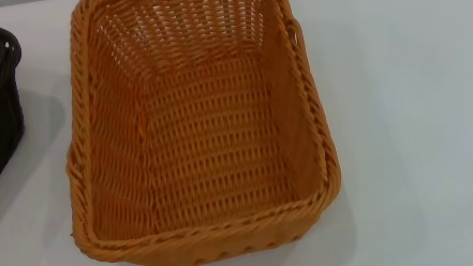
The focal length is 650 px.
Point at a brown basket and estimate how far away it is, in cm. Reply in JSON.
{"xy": [202, 162], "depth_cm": 59.5}
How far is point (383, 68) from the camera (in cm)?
64.5
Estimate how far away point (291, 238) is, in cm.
51.7
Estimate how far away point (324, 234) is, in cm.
54.7
